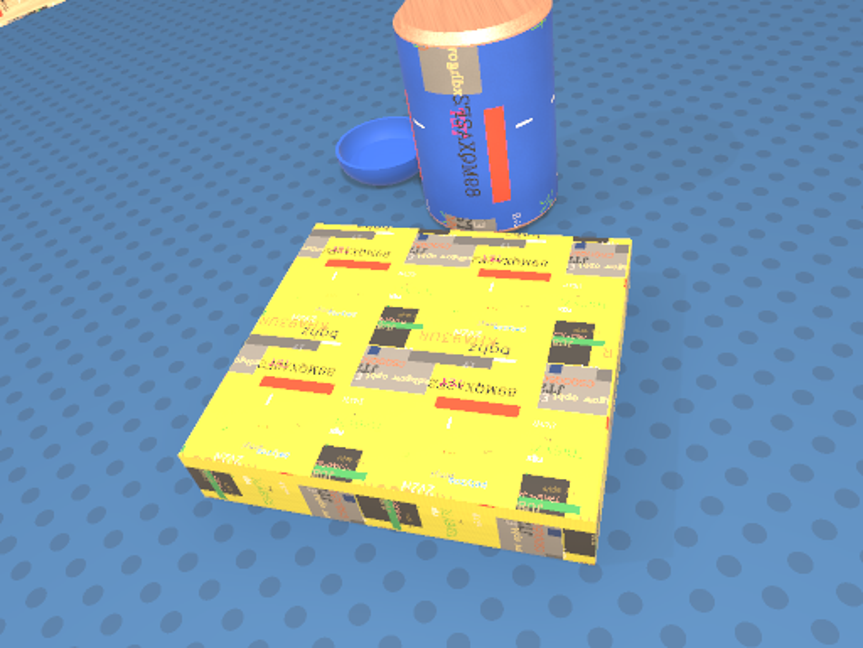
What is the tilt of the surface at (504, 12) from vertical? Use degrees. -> 89
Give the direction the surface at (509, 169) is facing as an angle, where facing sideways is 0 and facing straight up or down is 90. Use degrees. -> 0
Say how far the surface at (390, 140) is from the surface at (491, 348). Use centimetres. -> 22.3
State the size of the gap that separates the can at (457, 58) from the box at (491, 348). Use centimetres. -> 3.0
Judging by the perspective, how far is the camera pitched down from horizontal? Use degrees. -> 44
